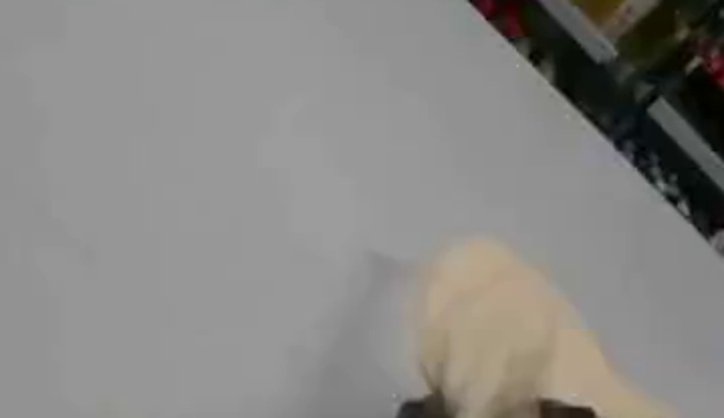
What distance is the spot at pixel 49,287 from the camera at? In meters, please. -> Approximately 0.168 m
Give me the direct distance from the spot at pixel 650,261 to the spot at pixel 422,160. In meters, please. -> Approximately 0.232 m
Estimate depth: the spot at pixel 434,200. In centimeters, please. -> Approximately 31.2 cm
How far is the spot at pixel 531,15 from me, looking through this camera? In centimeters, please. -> Approximately 142.2 cm
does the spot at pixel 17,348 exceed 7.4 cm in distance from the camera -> Yes
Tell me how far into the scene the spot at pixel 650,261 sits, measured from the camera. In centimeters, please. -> Approximately 46.2 cm
